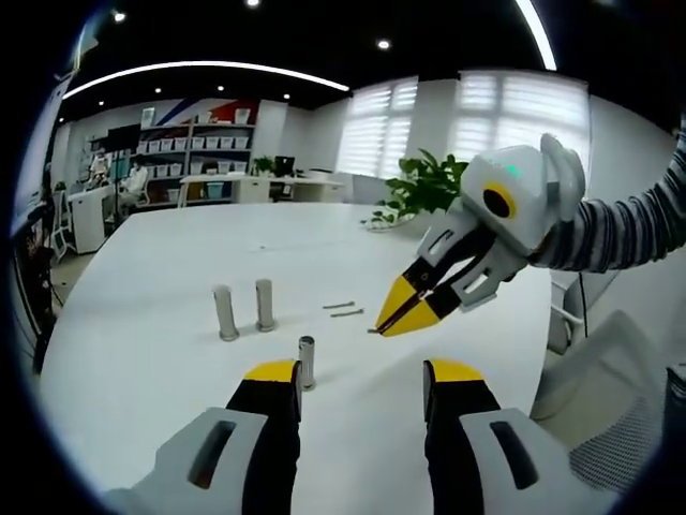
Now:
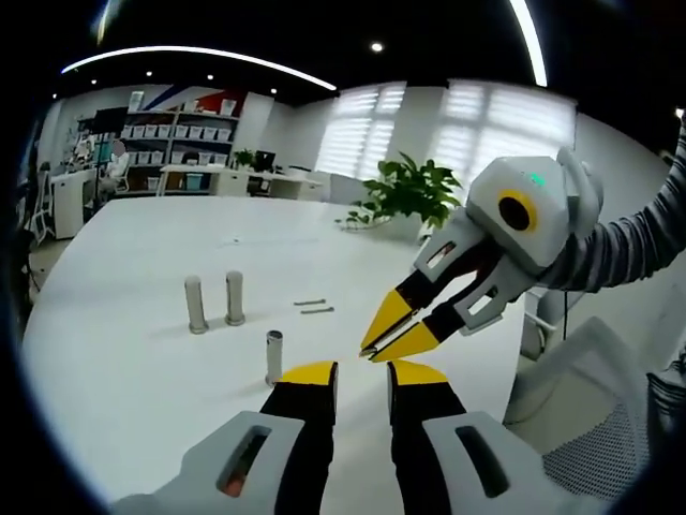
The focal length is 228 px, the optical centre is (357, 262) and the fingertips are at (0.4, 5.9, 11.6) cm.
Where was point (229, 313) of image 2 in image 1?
[260, 320]
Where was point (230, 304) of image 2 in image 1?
[261, 311]
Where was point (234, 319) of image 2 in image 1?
[265, 325]
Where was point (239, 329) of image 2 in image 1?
[270, 335]
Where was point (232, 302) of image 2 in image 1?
[262, 309]
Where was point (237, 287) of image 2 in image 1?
[266, 294]
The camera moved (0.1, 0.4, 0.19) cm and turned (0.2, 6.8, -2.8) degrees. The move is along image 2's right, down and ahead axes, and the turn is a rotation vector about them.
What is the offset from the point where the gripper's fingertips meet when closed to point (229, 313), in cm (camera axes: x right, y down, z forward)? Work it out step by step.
Match in image 1: (260, 320)
Lens distortion: too large to triangulate
Depth: about 23.9 cm
Right of the camera: about -15.4 cm
Down from the camera: about 6.2 cm
Offset = (right, down, depth) - fingertips = (-15.4, 6.2, 23.9) - (0.4, 5.9, 11.6) = (-15.8, 0.3, 12.3) cm
If I closed now, would that point be between the fingertips? no
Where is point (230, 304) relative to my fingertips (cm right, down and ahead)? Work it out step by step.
Match in image 1: (261, 311)
Lens distortion: too large to triangulate
Depth: about 23.5 cm
Right of the camera: about -14.9 cm
Down from the camera: about 4.9 cm
Offset = (right, down, depth) - fingertips = (-14.9, 4.9, 23.5) - (0.4, 5.9, 11.6) = (-15.3, -1.0, 11.9) cm
If I closed now, would that point be between the fingertips? no
